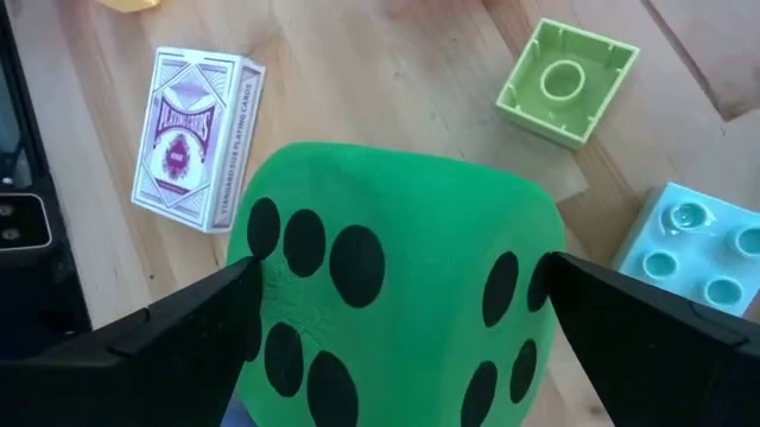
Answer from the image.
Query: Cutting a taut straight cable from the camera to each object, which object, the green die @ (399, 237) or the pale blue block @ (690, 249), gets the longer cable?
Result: the pale blue block
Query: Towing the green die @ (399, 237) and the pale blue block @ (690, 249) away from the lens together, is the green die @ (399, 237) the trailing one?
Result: yes
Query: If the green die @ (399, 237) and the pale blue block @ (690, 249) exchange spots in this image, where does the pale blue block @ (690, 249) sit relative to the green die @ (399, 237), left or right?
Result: left
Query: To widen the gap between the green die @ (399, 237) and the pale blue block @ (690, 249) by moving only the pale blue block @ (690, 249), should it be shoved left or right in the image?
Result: right
